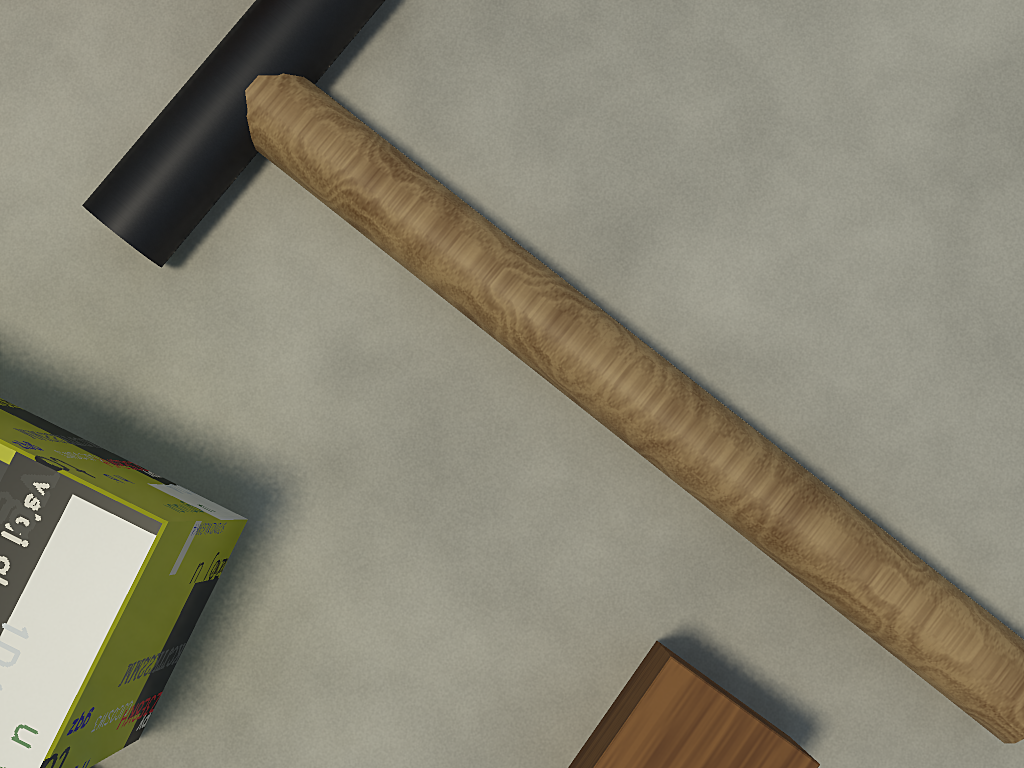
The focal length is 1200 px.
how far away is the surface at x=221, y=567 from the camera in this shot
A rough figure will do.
34 cm
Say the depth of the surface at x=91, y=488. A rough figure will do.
27 cm
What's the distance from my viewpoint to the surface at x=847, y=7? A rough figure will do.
35 cm
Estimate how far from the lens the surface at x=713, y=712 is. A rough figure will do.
30 cm
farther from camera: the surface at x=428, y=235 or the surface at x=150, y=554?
the surface at x=428, y=235
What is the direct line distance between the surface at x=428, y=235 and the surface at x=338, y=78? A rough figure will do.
7 cm
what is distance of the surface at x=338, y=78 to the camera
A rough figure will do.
35 cm
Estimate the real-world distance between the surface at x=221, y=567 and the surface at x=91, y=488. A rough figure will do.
7 cm
